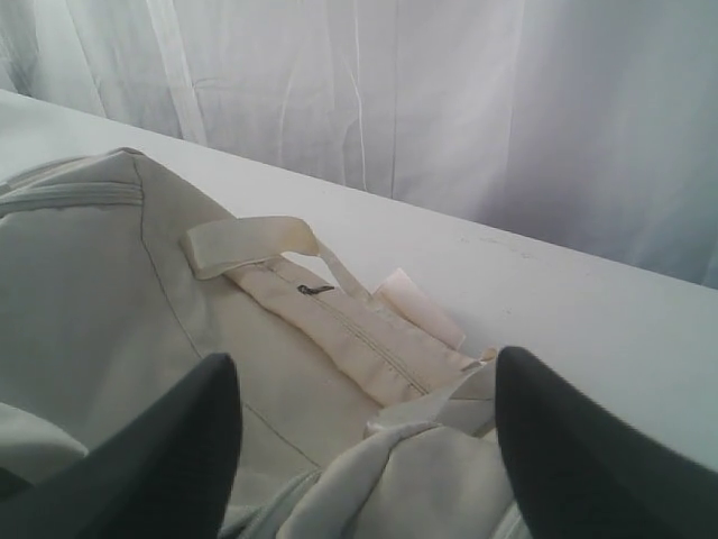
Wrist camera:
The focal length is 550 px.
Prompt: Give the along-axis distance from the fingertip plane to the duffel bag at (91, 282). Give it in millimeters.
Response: 262 mm

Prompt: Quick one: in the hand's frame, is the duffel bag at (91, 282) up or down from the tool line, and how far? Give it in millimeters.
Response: down: 89 mm

